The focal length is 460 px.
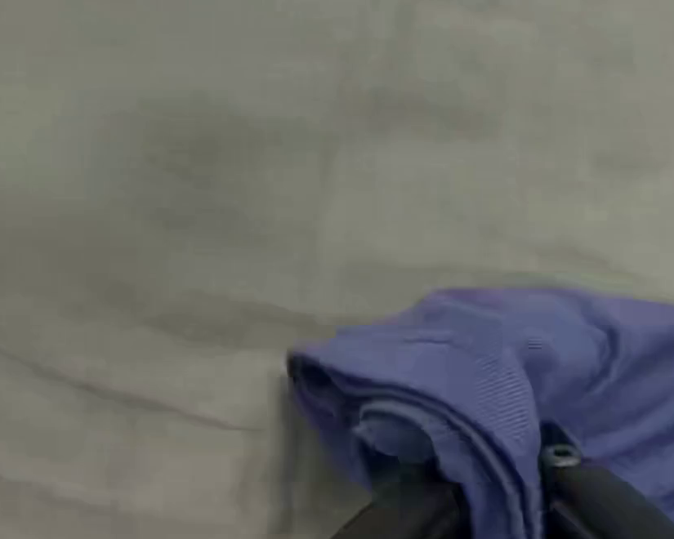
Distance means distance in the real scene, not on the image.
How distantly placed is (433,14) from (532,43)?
6.9cm

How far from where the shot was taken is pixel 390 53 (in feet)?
0.59

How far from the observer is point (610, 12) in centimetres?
29.7

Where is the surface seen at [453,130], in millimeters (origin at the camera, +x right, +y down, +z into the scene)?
(46, -57, 180)

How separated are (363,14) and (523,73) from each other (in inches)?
3.62

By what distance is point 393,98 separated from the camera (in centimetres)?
17.2

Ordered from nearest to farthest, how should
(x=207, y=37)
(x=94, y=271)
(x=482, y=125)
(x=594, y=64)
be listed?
(x=94, y=271) → (x=207, y=37) → (x=482, y=125) → (x=594, y=64)

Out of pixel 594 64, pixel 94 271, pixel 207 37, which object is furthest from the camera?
pixel 594 64

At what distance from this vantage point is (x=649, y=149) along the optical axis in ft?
0.78

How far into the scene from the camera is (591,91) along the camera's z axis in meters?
0.23

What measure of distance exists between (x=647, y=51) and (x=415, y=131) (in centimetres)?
29.2

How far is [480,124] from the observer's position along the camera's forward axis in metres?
0.19

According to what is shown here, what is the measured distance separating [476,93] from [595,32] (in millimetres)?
168

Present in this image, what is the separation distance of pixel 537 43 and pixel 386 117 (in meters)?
0.13

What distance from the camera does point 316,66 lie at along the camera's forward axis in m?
0.17

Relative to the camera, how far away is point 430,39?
0.640 ft

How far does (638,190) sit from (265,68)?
0.677ft

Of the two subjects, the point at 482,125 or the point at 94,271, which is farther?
the point at 482,125

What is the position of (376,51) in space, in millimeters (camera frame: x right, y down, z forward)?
(12, -87, 175)

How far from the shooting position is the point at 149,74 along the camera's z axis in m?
0.14

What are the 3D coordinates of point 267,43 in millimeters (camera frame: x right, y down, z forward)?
(-30, -81, 162)

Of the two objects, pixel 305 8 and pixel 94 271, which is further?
pixel 305 8
